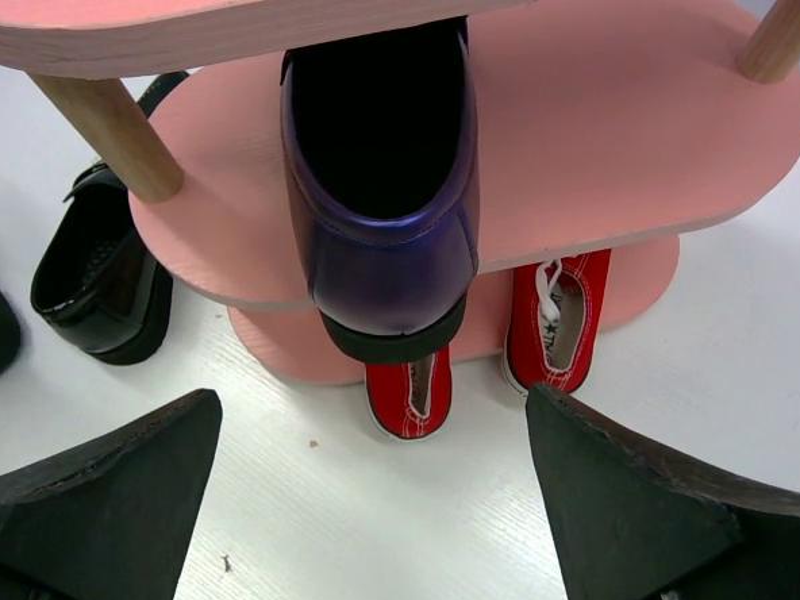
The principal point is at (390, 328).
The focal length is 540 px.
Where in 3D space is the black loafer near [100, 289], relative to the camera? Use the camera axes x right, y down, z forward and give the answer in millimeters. (-226, -30, 413)
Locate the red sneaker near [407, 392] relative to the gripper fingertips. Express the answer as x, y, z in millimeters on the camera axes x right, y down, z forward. (16, 23, 206)
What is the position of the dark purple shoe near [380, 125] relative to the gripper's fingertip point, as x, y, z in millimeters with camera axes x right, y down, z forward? (2, -93, 45)
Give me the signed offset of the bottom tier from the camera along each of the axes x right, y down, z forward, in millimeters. (-83, 13, 442)
